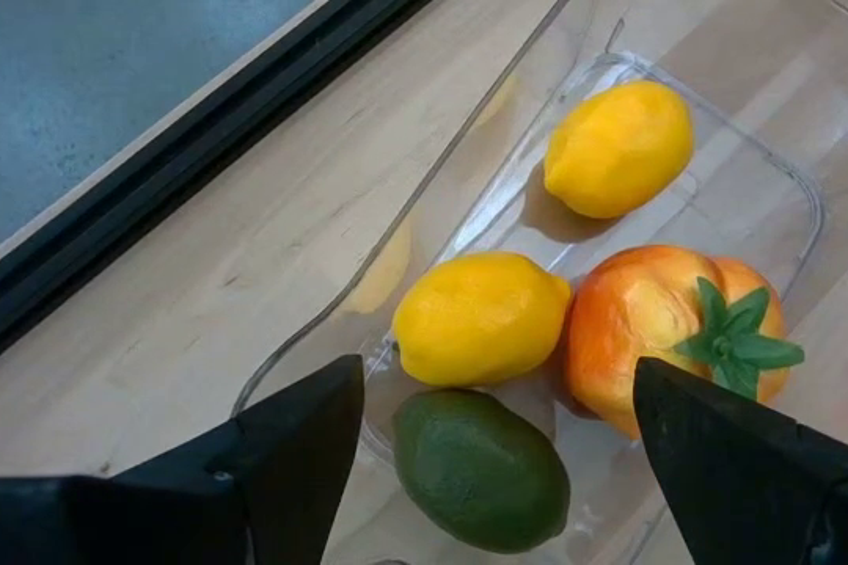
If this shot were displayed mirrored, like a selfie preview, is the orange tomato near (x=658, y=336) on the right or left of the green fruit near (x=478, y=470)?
Left
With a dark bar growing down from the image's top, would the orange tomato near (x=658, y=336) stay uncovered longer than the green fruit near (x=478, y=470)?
No
